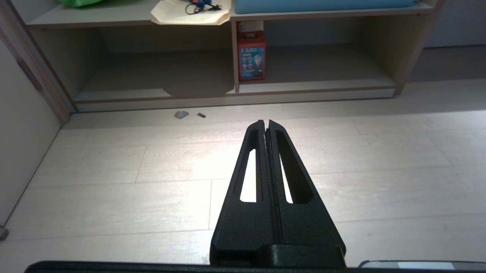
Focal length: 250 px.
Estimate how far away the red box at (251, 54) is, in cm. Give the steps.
True span ≈ 22.6 cm
Edge pixels: (251, 32), (253, 80)
Apparent span = sqrt((253 - 251)^2 + (80 - 32)^2) = 48 px
Distance = focal length * true span / apparent span = 250 * 22.6 / 48 = 117.7 cm
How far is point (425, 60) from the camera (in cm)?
151.6
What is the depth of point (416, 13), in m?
0.97
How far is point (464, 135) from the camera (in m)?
1.05
